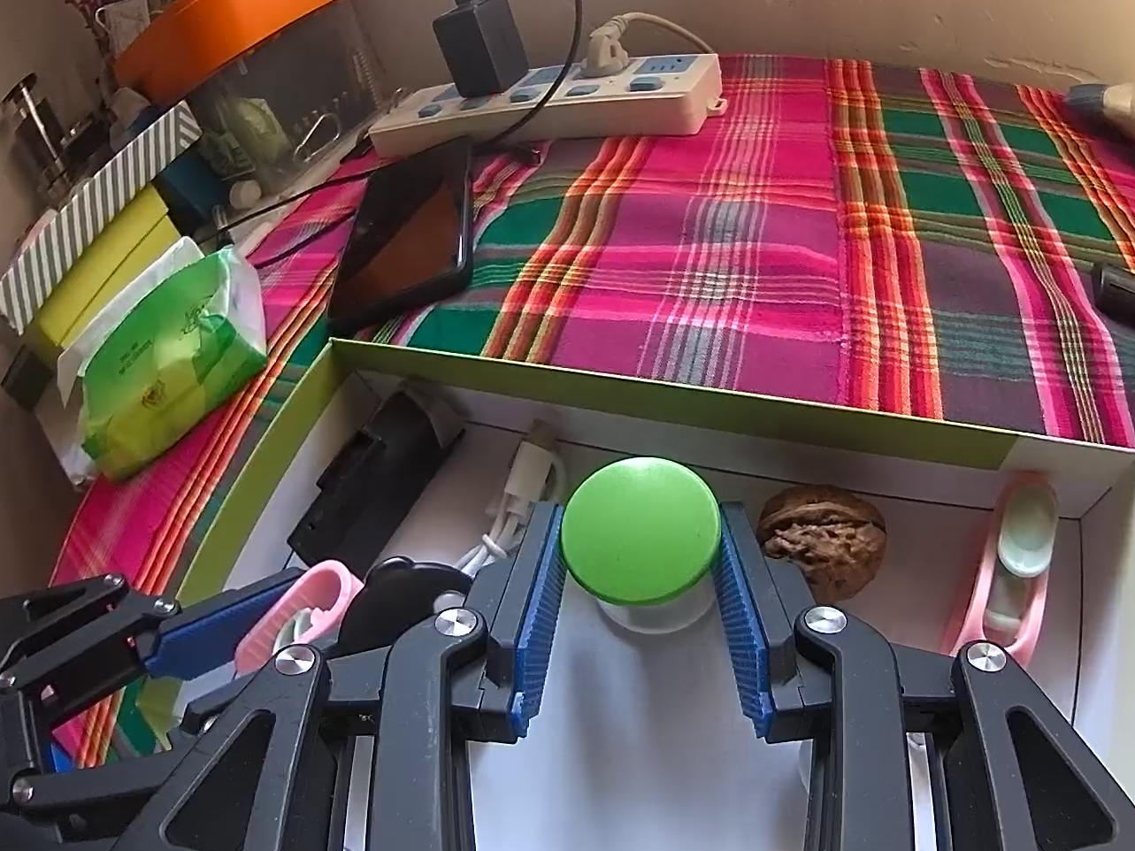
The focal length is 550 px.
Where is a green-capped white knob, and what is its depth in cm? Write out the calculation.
Position in the image: (641, 526)
Edge pixels: (561, 535), (718, 553)
Apparent size = √((718 − 561)² + (553 − 535)²) = 158 px
Real size ≈ 3.2 cm
Depth = focal length × real size / apparent size = 550 × 3.2 / 158 = 11.1 cm
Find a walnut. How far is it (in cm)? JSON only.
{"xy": [824, 540], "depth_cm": 10.6}
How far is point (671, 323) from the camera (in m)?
0.186
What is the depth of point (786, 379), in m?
0.163
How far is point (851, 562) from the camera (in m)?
0.103
